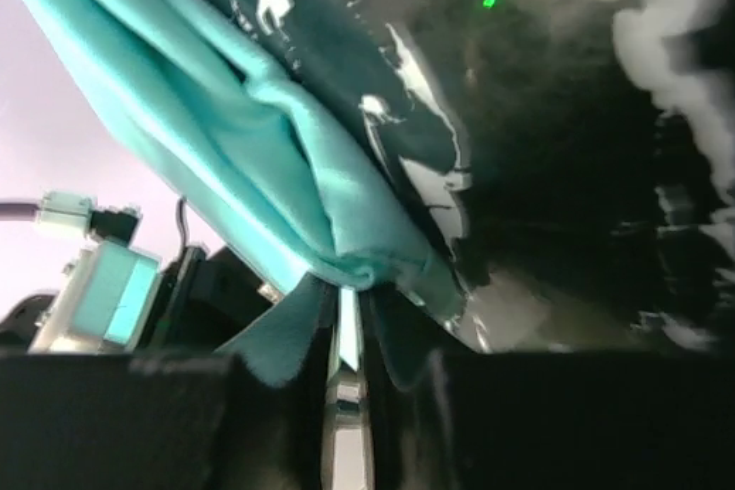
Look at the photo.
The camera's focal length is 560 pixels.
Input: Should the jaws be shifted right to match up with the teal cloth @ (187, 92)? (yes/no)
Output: no
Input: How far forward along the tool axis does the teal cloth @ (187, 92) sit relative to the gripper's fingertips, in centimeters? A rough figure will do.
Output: The gripper's remaining advance to be level with the teal cloth @ (187, 92) is 2 centimeters.
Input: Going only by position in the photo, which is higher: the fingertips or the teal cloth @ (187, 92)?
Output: In the photo, the teal cloth @ (187, 92) appears higher than the fingertips.
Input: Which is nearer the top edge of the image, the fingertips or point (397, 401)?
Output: The fingertips are closer to the top edge than point (397, 401).
